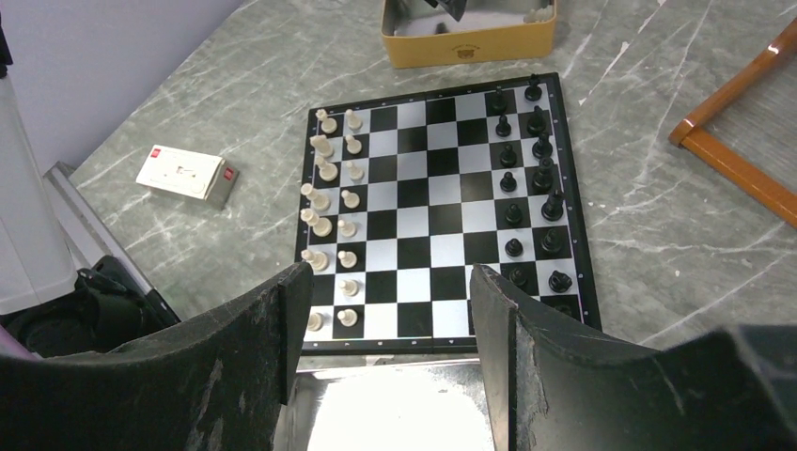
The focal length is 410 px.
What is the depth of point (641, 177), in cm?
38.6
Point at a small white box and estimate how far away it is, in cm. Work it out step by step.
Pixel: (192, 174)
Edges: (182, 195), (194, 152)
Apparent size = sqrt((194 - 182)**2 + (195 - 152)**2) = 45 px
True size ~ 5.4 cm
Distance = focal length * true size / apparent size = 410 * 5.4 / 45 = 49.2 cm
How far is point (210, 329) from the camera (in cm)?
8.4
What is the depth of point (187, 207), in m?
0.50
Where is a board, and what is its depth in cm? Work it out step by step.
Pixel: (427, 216)
Edges: (296, 244), (580, 202)
Apparent size = sqrt((580 - 296)**2 + (244 - 202)**2) = 287 px
True size ~ 28.3 cm
Distance = focal length * true size / apparent size = 410 * 28.3 / 287 = 40.4 cm
